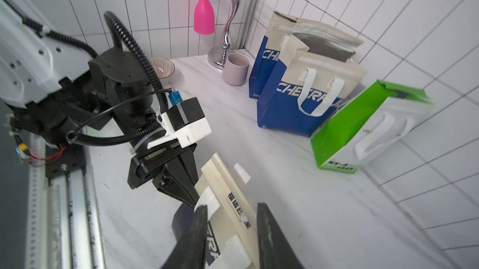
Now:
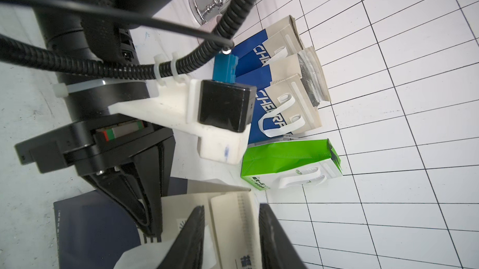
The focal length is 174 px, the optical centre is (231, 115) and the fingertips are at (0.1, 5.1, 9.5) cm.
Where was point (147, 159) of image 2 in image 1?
[175, 165]
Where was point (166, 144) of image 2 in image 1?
[184, 155]
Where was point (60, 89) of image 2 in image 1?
[134, 149]
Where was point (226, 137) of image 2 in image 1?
[184, 130]
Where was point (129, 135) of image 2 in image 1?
[158, 155]
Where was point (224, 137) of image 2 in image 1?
[183, 131]
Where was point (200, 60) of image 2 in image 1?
[160, 103]
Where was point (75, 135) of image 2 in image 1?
[134, 162]
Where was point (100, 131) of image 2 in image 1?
[144, 157]
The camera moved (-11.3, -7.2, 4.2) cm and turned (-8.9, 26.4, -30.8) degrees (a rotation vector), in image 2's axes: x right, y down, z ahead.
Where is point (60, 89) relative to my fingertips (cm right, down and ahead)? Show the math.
Same point in image 1: (134, 149)
Lens distortion: small
With the camera's turn undone = (134, 149) rotated by (8.9, -26.4, 30.8) degrees = (-18, 19)
Disparity in x = -18 − 60 = -78 px
Pixels from centre = -18 − 231 = -249 px
Depth = (focal length × move right − pixels from centre × move ahead) ÷ disparity = (174 × (-11.3) − (-249) × 4.2) ÷ (-78) = (-1966.2 − (-1045.8)) ÷ (-78) = -920.4 ÷ (-78) = 11.8 cm
Right of the camera ≈ -11.6 cm
Down from the camera ≈ -1.6 cm
Offset = (right, down, depth) − fingertips = (-11.6, -1.6, 11.8) − (0.1, 5.1, 9.5) = (-11.7, -6.7, 2.3) cm
Between the fingers? no
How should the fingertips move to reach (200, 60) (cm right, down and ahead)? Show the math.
Same point in image 1: (160, 103)
Lens distortion: small
With the camera's turn undone = (160, 103) rotated by (8.9, -26.4, 30.8) degrees = (67, -11)
Disparity in x = 67 − 200 = -133 px
Pixels from centre = 67 − 231 = -164 px
Depth = (focal length × move right − pixels from centre × move ahead) ÷ disparity = (174 × (-11.3) − (-164) × 4.2) ÷ (-133) = (-1966.2 − (-688.8)) ÷ (-133) = -1277.4 ÷ (-133) = 9.6 cm
Right of the camera ≈ -1.7 cm
Down from the camera ≈ -2.8 cm
Offset = (right, down, depth) − fingertips = (-1.7, -2.8, 9.6) − (0.1, 5.1, 9.5) = (-1.8, -7.9, 0.1) cm
Between the fingers? no
